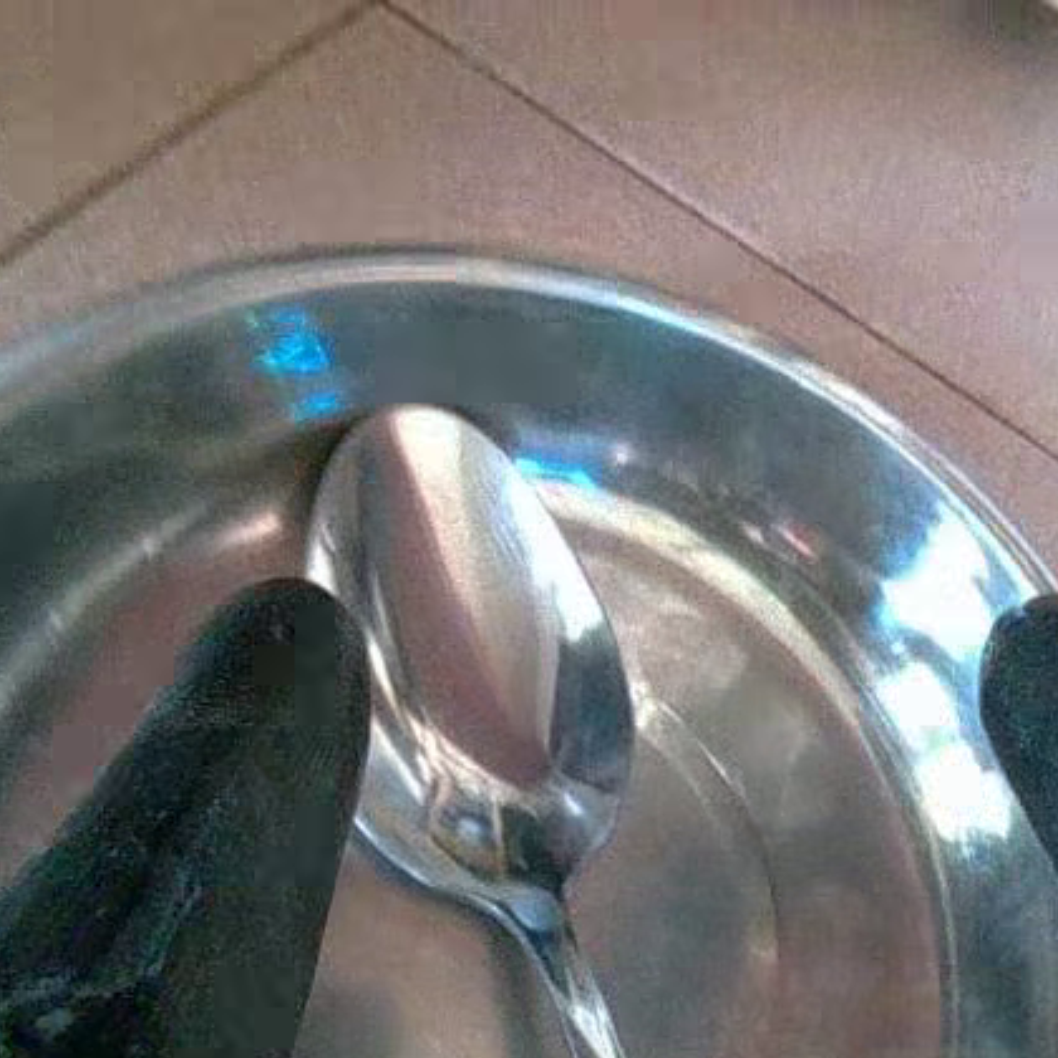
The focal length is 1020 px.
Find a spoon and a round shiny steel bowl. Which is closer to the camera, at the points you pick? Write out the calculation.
Spoon: pixel (497, 666), depth ≈ 13.1 cm
Round shiny steel bowl: pixel (827, 920), depth ≈ 15.4 cm
Compare the depths: 13.1 < 15.4
Closer: spoon
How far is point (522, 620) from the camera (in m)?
0.13
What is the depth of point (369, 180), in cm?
18.5
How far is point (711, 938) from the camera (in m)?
0.15
